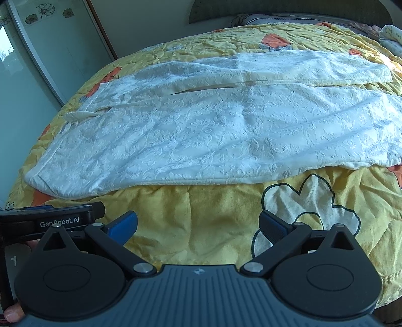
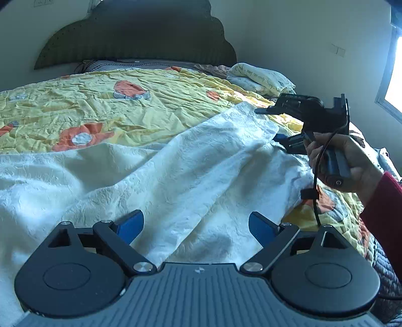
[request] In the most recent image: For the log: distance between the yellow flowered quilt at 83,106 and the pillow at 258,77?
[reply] Roughly 93.1 centimeters.
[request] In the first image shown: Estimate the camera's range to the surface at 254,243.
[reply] Its depth is about 14.2 centimeters.
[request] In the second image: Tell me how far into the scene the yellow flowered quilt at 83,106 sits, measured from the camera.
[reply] The yellow flowered quilt at 83,106 sits about 32.4 centimeters away.
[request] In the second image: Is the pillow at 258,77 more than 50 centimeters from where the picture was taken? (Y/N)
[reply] Y
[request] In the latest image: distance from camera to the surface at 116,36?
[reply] It's roughly 105.2 centimeters from the lens.
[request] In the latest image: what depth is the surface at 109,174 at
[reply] Estimated at 18.1 centimeters.
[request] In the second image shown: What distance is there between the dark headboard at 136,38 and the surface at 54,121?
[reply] About 133.3 centimeters.
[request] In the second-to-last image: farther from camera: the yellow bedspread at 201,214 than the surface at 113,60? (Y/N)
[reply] N
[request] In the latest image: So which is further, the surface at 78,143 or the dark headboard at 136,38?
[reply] The farther one is the dark headboard at 136,38.
